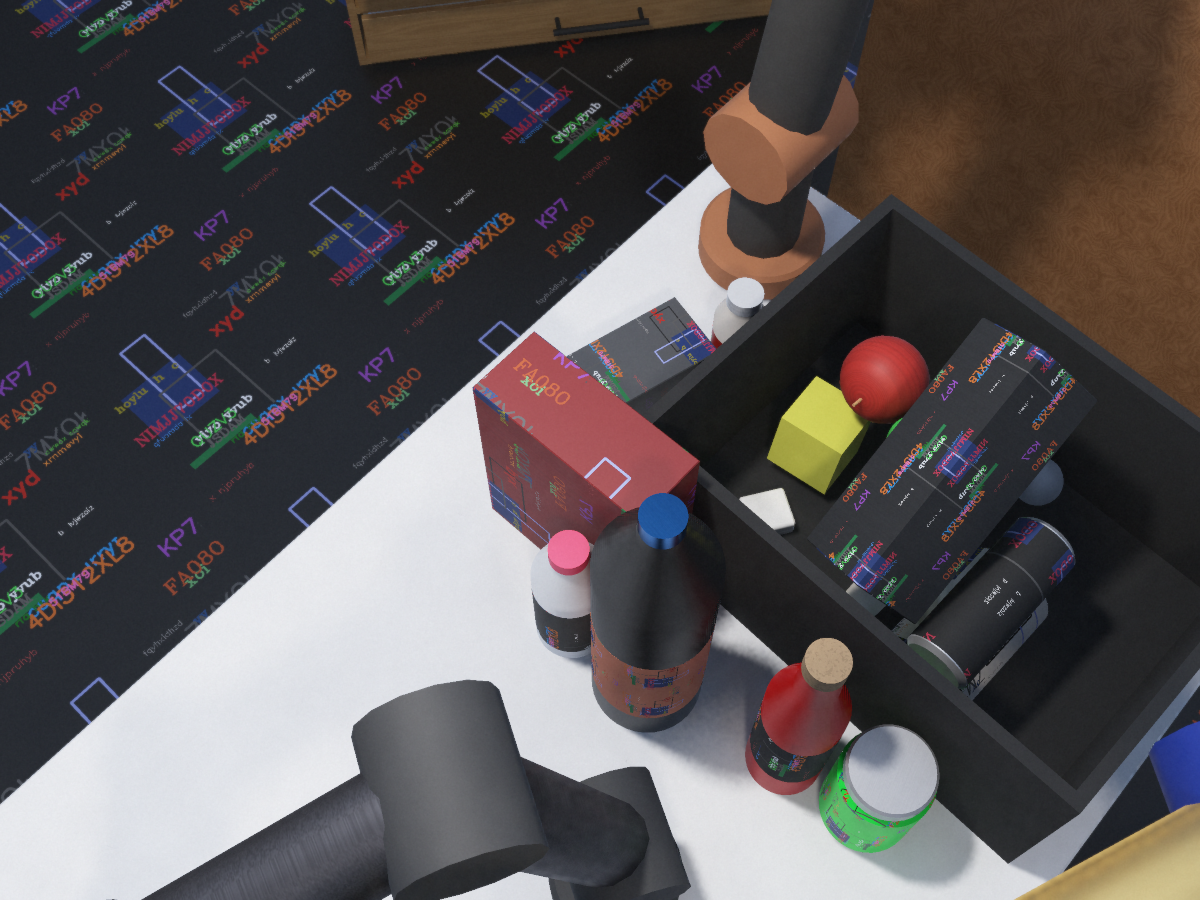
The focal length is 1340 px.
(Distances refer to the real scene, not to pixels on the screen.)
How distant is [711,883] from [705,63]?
1.582 m

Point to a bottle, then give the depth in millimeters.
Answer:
(653, 612), 838 millimeters

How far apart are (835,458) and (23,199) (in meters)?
1.556

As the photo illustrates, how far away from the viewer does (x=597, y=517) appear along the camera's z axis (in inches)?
37.90

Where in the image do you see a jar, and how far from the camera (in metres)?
(879, 788), 0.919 metres

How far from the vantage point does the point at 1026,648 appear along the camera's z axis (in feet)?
3.550

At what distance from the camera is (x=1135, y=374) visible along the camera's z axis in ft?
3.303

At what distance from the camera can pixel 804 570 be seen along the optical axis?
0.933 metres

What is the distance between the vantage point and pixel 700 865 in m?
1.006

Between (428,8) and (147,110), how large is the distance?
1.614 ft

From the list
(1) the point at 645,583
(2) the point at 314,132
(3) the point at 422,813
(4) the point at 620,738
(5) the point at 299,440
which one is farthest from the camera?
(2) the point at 314,132

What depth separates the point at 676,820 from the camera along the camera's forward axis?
1.022 metres

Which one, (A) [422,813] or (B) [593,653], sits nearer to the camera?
(A) [422,813]

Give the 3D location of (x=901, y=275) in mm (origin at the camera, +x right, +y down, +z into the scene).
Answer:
(254, -147, 1129)

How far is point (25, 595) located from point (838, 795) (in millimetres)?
1276

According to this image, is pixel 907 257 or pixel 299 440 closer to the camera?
pixel 907 257

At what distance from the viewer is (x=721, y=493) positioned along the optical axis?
961 millimetres

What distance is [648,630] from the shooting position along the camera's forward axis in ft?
2.780

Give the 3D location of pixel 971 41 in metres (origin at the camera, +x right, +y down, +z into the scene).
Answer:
(0.373, -0.411, 1.349)
